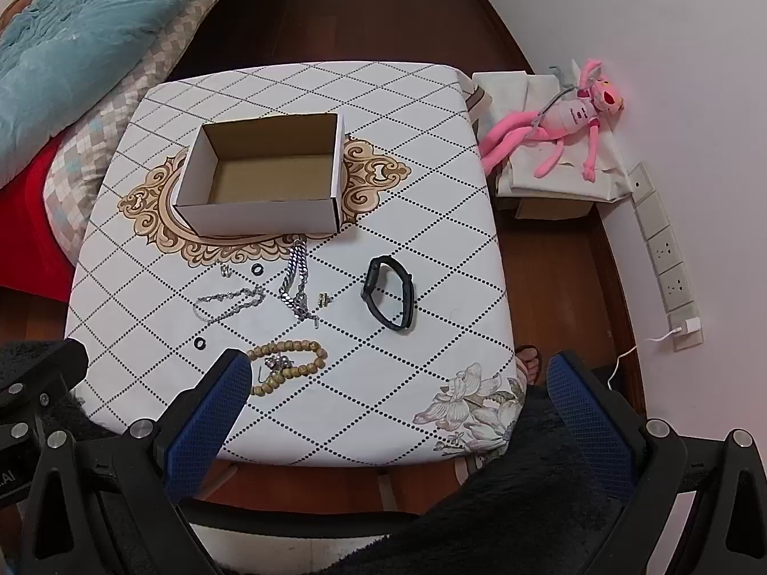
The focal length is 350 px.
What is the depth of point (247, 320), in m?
0.342
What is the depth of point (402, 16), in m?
1.369
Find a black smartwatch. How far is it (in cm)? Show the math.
Position in the image: (394, 263)
Endpoints: (385, 325), (391, 256)
Apparent size = √((391 - 385)² + (325 - 256)²) = 69 px
True size ≈ 7.2 cm
Distance = focal length × true size / apparent size = 350 × 7.2 / 69 = 36.5 cm
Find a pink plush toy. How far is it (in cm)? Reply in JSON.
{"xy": [597, 95], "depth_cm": 68.7}
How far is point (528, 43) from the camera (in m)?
1.112
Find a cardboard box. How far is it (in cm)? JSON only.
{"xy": [254, 176], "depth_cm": 41.2}
